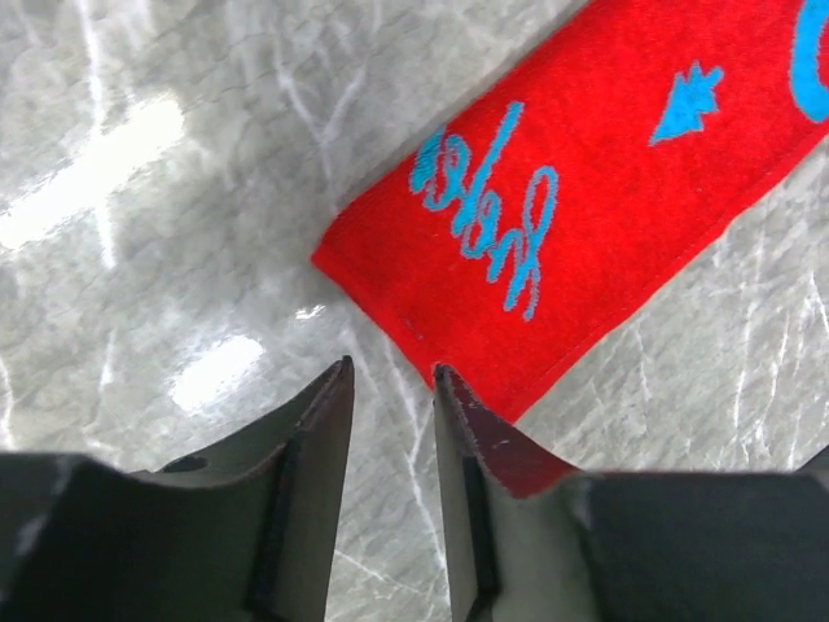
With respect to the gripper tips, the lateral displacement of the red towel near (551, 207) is 6.2 cm to the right.
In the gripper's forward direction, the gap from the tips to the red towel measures 8.6 cm.
